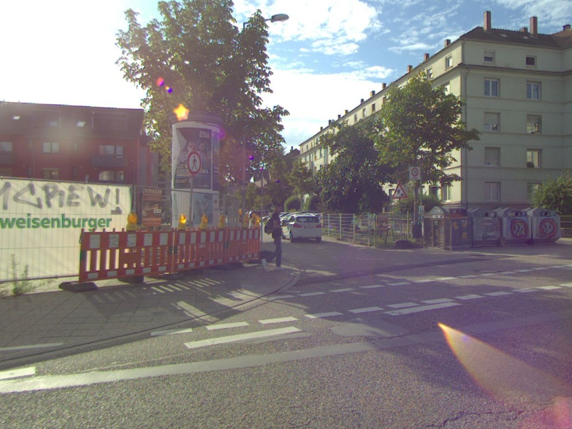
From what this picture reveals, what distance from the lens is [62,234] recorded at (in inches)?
349

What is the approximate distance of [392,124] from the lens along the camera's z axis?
67.4 feet

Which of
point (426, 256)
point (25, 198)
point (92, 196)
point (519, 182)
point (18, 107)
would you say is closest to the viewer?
point (25, 198)

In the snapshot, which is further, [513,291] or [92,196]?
[92,196]

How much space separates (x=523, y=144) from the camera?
39794mm

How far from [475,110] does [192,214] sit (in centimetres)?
3372

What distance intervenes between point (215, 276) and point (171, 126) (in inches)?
190

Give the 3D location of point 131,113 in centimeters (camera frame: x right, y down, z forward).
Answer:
(-1875, -1177, 5499)

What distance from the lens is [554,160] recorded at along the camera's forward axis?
40.4m

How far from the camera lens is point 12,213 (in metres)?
8.22

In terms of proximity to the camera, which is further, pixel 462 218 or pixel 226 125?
pixel 462 218

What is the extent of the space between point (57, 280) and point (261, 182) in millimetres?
7607

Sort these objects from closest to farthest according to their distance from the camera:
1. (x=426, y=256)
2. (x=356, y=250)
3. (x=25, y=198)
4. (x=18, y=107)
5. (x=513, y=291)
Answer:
1. (x=513, y=291)
2. (x=25, y=198)
3. (x=426, y=256)
4. (x=356, y=250)
5. (x=18, y=107)

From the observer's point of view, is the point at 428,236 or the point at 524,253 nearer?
the point at 524,253

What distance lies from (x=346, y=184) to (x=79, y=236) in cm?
2130

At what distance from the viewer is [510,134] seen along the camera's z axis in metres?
39.5

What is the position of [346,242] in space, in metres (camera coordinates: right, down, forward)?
(3.01, 1.34, 21.94)

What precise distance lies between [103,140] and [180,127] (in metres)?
42.7

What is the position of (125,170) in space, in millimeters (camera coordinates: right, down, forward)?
(-18207, -4887, 51711)

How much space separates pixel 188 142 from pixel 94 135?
142 ft

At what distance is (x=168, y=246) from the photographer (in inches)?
403

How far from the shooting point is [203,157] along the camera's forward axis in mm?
12751

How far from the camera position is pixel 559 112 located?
4046 centimetres
